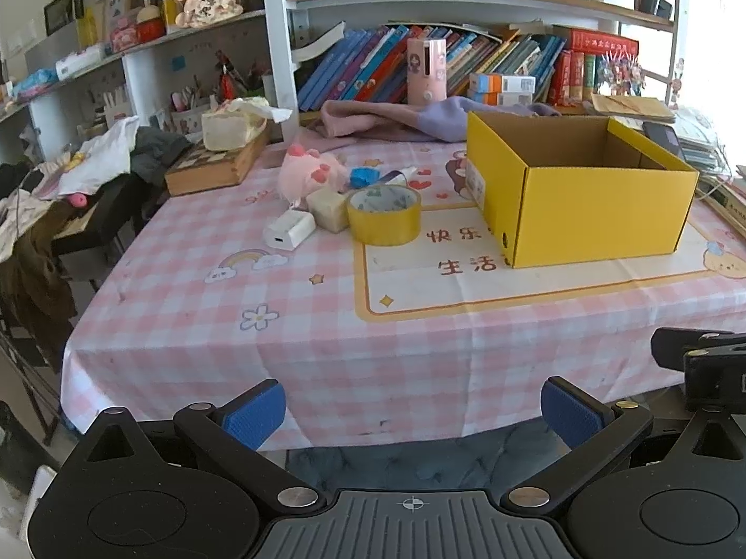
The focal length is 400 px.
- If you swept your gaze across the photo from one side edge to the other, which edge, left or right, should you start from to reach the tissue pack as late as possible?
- Right.
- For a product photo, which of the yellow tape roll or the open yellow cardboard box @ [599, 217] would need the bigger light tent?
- The open yellow cardboard box.
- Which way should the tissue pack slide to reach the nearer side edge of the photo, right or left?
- Left.
